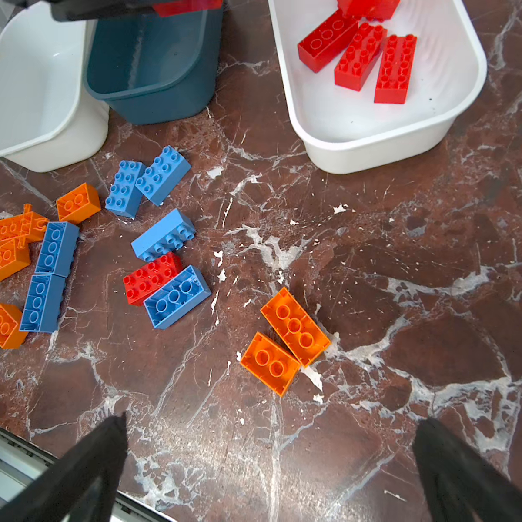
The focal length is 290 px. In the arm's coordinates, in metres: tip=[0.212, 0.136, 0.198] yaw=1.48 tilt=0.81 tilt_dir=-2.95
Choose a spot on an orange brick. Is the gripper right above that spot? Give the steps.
Orange brick: pixel (287, 316)
Going straight down, the gripper lands at: (320, 385)
Gap right in the image ≈ -0.024 m
Gap up in the image ≈ 0.056 m
Image right, in the arm's axes = (cos(yaw), sin(yaw)) = (cos(1.48), sin(1.48)) = (0.091, 0.996)
Image up, in the arm's axes = (-sin(yaw), cos(yaw)) = (-0.996, 0.091)
Move = gap right × image right + gap up × image up = -0.024 × (0.091, 0.996) + 0.056 × (-0.996, 0.091) = (-0.058, -0.019) m
New position = tip + move = (0.212, 0.136) + (-0.058, -0.019) = (0.154, 0.117) m
Length of the move = √((-0.058)² + (-0.019)²) = 0.061 m
Lined up (within 0.02 m)? 0.061 ≥ 0.02, so no
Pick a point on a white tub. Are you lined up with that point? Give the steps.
White tub: pixel (342, 145)
Going straight down, the gripper lands at: (320, 385)
Gap right in the image ≈ 0.036 m
Gap up in the image ≈ 0.184 m
Image right, in the arm's axes = (cos(yaw), sin(yaw)) = (cos(1.48), sin(1.48)) = (0.091, 0.996)
Image up, in the arm's axes = (-sin(yaw), cos(yaw)) = (-0.996, 0.091)
Move = gap right × image right + gap up × image up = 0.036 × (0.091, 0.996) + 0.184 × (-0.996, 0.091) = (-0.180, 0.053) m
New position = tip + move = (0.212, 0.136) + (-0.180, 0.053) = (0.032, 0.189) m
Length of the move = √((-0.180)² + 0.053²) = 0.188 m
Lined up (within 0.02 m)? 0.188 ≥ 0.02, so no
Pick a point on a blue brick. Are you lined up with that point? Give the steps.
Blue brick: pixel (185, 290)
Going straight down, the gripper lands at: (320, 385)
Gap right in the image ≈ -0.133 m
Gap up in the image ≈ 0.086 m
Image right, in the arm's axes = (cos(yaw), sin(yaw)) = (cos(1.48), sin(1.48)) = (0.091, 0.996)
Image up, in the arm's axes = (-sin(yaw), cos(yaw)) = (-0.996, 0.091)
Move = gap right × image right + gap up × image up = -0.133 × (0.091, 0.996) + 0.086 × (-0.996, 0.091) = (-0.098, -0.125) m
New position = tip + move = (0.212, 0.136) + (-0.098, -0.125) = (0.114, 0.011) m
Length of the move = √((-0.098)² + (-0.125)²) = 0.159 m
Lined up (within 0.02 m)? 0.159 ≥ 0.02, so no
